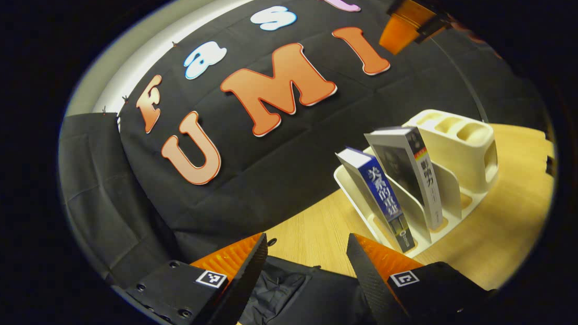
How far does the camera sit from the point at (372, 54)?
It's roughly 0.498 m from the lens.
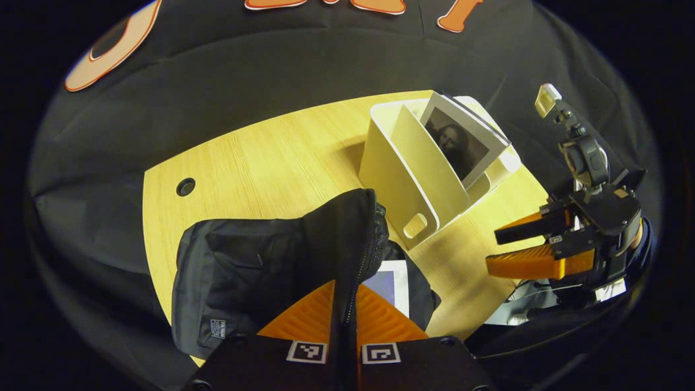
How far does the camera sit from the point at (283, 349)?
It's roughly 0.057 m from the lens.
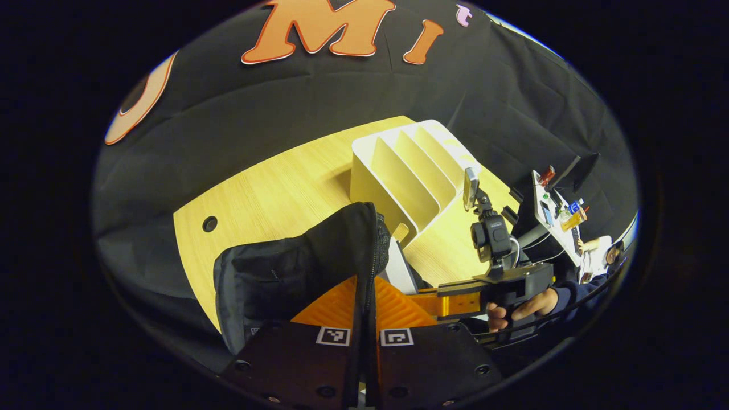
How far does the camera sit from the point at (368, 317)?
It's roughly 0.082 m from the lens.
